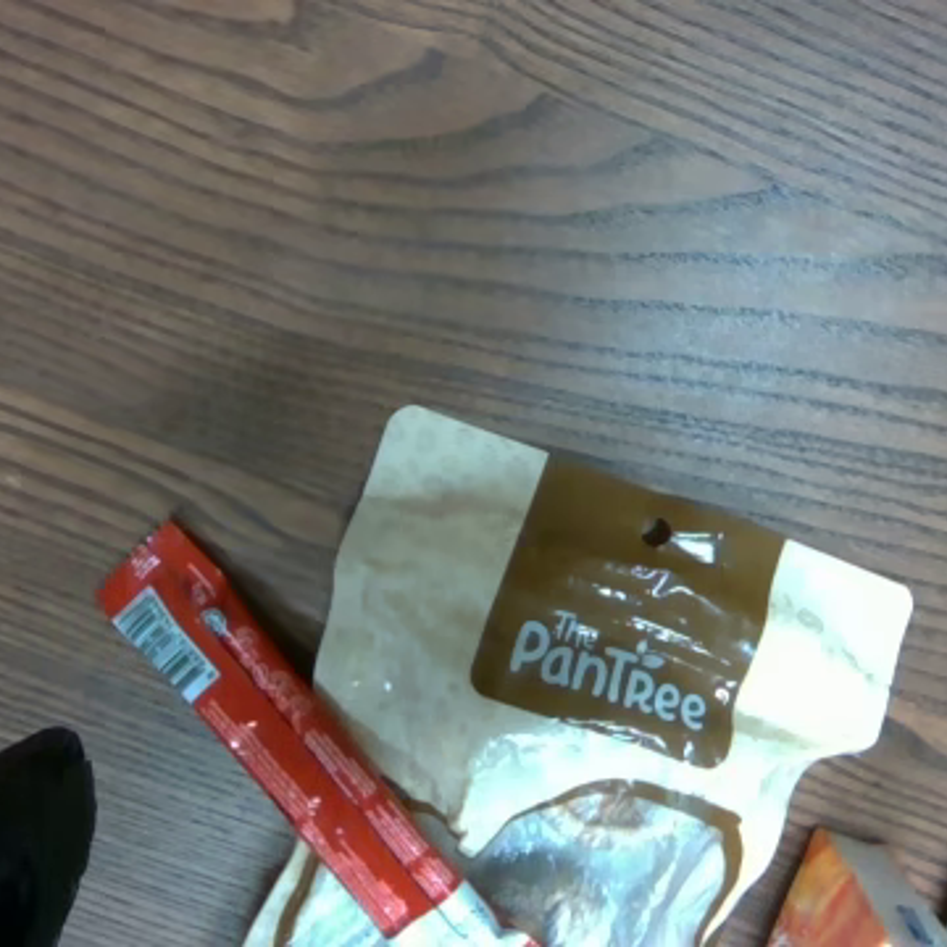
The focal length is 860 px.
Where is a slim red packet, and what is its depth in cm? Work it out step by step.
Position in the image: (172, 606)
Edges: (272, 797), (343, 735)
Size in the image = sqrt((343 - 272)^2 + (797 - 735)^2) = 94 px
True size ≈ 2.7 cm
Depth = focal length * true size / size in the image = 860 * 2.7 / 94 = 24.7 cm
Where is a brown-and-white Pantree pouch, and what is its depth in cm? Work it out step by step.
Position in the image: (598, 661)
Edges: (329, 623), (795, 782)
Size in the image = sqrt((795 - 329)^2 + (782 - 623)^2) = 492 px
True size ≈ 13.5 cm
Depth = focal length * true size / size in the image = 860 * 13.5 / 492 = 23.6 cm
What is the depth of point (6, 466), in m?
0.233
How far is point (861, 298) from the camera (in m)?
0.229
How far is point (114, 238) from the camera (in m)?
0.224
